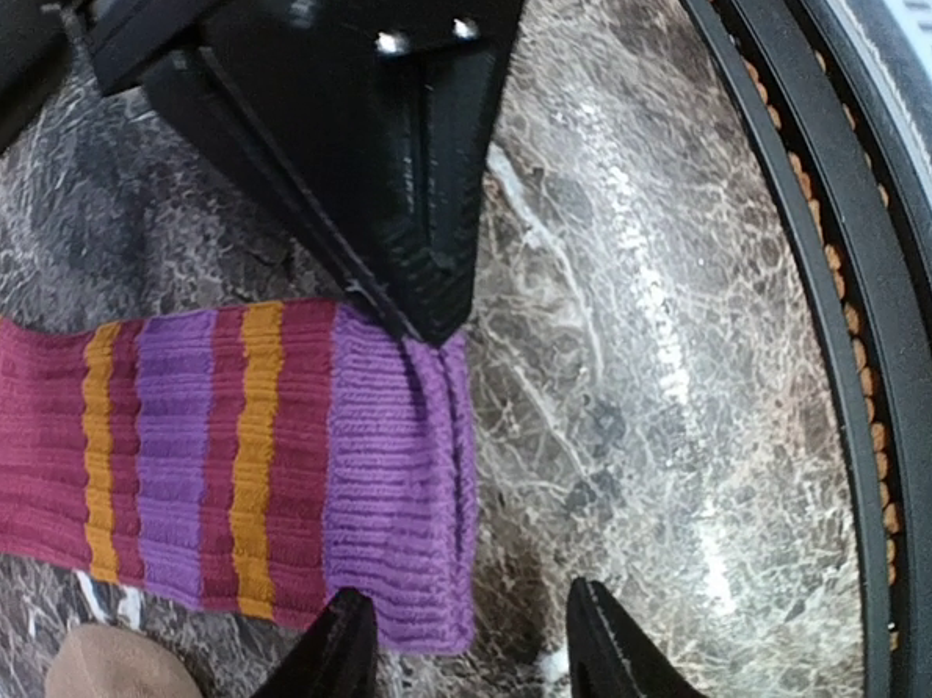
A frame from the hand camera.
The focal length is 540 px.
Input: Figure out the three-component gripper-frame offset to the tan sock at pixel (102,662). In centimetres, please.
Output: 10.6 centimetres left, 4.8 centimetres down, 0.2 centimetres back
